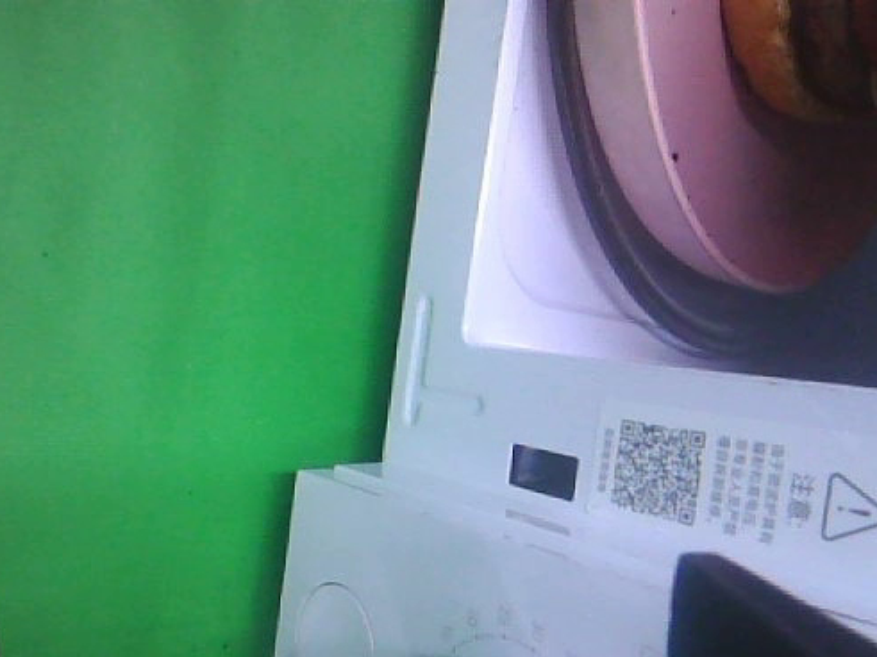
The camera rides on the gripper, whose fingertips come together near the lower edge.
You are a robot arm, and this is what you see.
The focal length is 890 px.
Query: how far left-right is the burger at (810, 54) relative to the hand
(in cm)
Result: It's 16.3 centimetres right.
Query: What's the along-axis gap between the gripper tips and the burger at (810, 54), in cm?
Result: Roughly 20.7 centimetres ahead of the tips.
